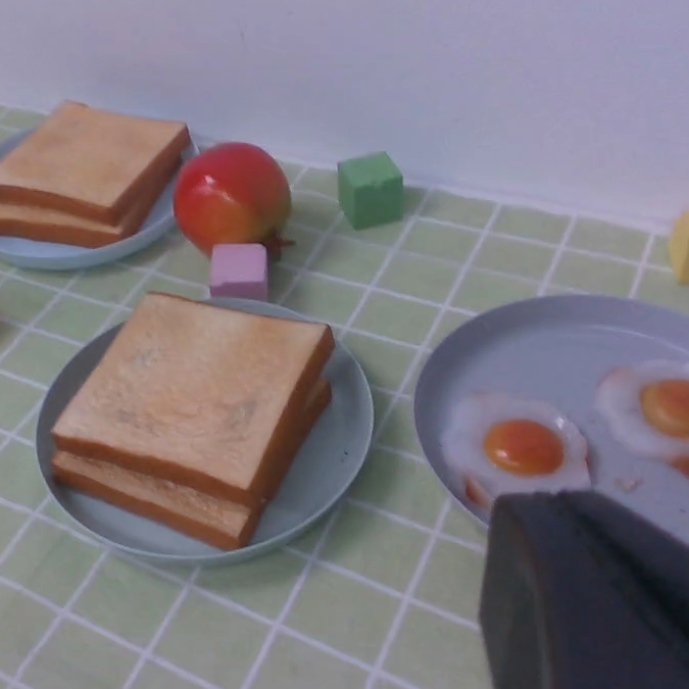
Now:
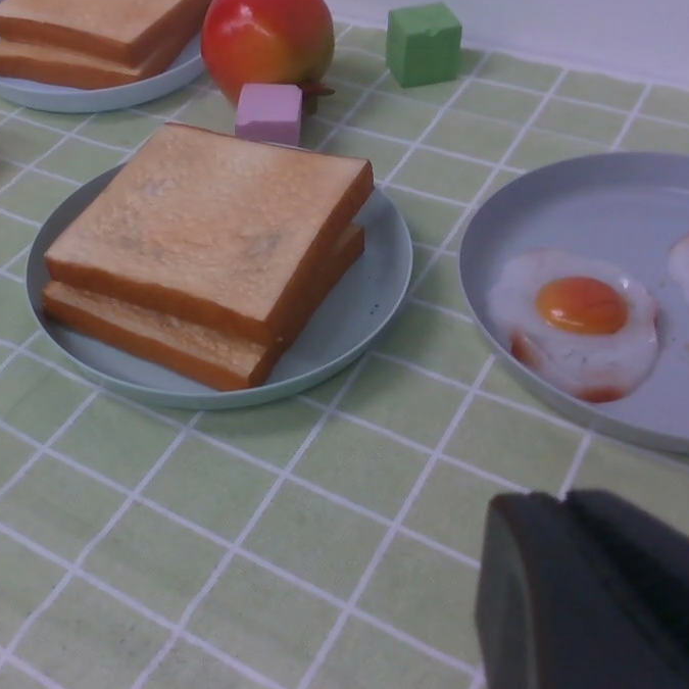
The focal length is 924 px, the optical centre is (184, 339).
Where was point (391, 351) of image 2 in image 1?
[361, 497]
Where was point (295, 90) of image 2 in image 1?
[260, 248]
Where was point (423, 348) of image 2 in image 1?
[389, 492]
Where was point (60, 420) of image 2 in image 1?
[76, 582]
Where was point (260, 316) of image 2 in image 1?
[244, 485]
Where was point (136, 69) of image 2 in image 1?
[117, 228]
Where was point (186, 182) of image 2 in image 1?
[171, 353]
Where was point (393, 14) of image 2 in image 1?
[341, 166]
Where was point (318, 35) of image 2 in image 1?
[277, 199]
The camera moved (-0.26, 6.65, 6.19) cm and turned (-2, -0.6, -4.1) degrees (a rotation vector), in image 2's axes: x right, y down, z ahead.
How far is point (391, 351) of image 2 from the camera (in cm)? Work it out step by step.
Match in image 1: (361, 497)
Lens distortion: small
Corrected for the turn = (361, 497) rotated by (2, 0.6, 4.1) degrees = (359, 477)
Disparity in y = 477 - 351 = 126 px
Pixels from centre = 477 - 339 = 138 px
Depth = (focal length * move down - pixels from centre * move ahead) / disparity = (924 * 6.65 - 138 * 6.19) / 126 = (6144.6 - 854.22) / 126 = 5290.38 / 126 = 42.0 cm
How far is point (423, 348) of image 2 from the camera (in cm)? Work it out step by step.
Match in image 1: (389, 492)
Lens distortion: small
Corrected for the turn = (389, 492) rotated by (2, 0.6, 4.1) degrees = (388, 474)
Disparity in y = 474 - 348 = 126 px
Pixels from centre = 474 - 339 = 135 px
Depth = (focal length * move down - pixels from centre * move ahead) / disparity = (924 * 6.65 - 135 * 6.19) / 126 = (6144.6 - 835.65) / 126 = 5308.95 / 126 = 42.1 cm
